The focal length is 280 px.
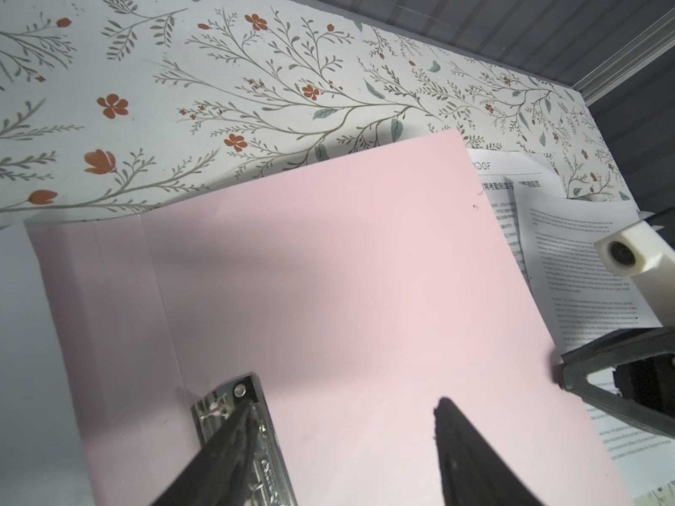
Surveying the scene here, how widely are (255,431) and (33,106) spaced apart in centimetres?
21.2

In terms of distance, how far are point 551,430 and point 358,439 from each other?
0.444ft

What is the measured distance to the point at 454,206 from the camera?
217mm

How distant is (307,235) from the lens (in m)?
0.19

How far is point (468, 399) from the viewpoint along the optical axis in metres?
0.18

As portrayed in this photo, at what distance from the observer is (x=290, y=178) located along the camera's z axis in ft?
0.65

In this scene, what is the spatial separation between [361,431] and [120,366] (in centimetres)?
13.2

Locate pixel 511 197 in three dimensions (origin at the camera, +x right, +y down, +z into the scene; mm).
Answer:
(206, -61, 331)

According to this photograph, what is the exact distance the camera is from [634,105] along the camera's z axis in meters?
0.52

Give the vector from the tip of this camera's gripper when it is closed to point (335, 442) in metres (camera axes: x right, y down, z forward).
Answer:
(-0.003, 0.050, 0.068)

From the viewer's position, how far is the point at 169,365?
0.499ft

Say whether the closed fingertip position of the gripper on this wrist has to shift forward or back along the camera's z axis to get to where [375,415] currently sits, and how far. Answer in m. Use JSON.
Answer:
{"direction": "forward", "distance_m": 0.076}

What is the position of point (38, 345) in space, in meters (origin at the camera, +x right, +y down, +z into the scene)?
(-0.139, 0.040, 0.136)

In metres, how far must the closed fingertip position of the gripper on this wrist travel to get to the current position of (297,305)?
0.09

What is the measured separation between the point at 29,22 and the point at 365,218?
0.785 ft

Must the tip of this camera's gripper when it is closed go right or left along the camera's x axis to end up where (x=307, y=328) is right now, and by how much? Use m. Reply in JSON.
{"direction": "left", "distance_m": 0.020}

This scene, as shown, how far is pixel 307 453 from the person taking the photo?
15.8 cm

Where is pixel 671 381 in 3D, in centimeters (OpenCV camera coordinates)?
(21.1, 7.6, 17.4)

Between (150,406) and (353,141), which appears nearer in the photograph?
(150,406)

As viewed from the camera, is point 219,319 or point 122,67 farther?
point 122,67

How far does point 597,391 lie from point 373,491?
0.517ft

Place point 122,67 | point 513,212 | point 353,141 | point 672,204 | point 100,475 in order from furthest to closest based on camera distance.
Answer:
point 672,204 → point 513,212 → point 353,141 → point 122,67 → point 100,475

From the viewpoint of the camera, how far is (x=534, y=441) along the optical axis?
18.5 centimetres

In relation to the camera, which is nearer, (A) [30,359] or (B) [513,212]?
(A) [30,359]

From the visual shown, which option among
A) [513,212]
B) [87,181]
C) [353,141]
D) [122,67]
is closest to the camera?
[87,181]

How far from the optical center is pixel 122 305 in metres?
0.15

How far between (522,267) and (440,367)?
0.18 metres
